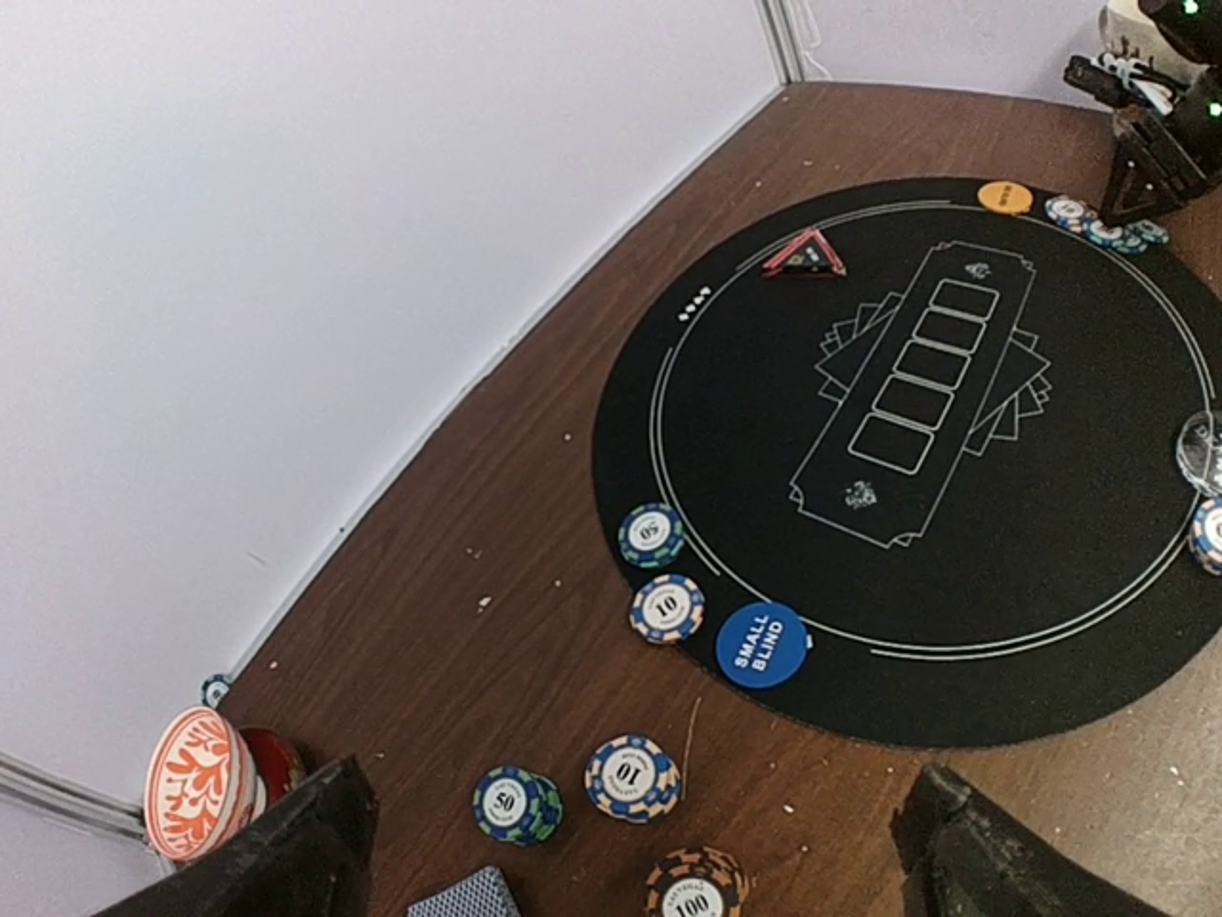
**How far should the jaws open to grab the blue button, in cm? Round it. Say it as you would aloud.**
Five centimetres.

